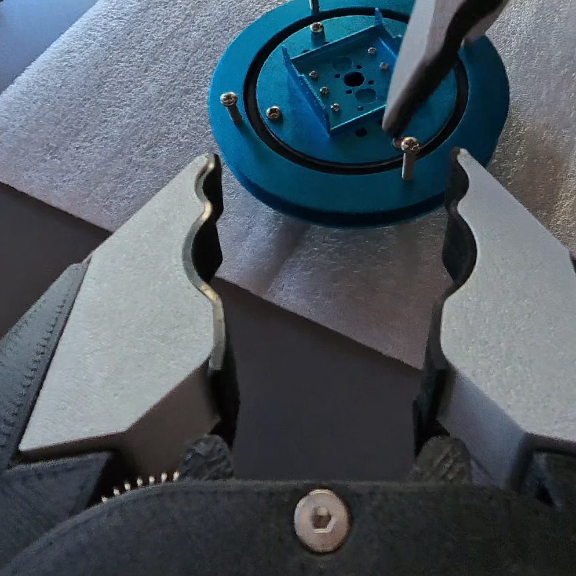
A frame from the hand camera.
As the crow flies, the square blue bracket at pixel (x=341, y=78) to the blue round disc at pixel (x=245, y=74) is 4.1 centimetres.
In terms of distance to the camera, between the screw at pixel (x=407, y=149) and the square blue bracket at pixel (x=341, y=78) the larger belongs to the square blue bracket.
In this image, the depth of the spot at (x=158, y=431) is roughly 7.3 centimetres.
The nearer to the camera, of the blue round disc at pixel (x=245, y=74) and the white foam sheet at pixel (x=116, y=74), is the blue round disc.
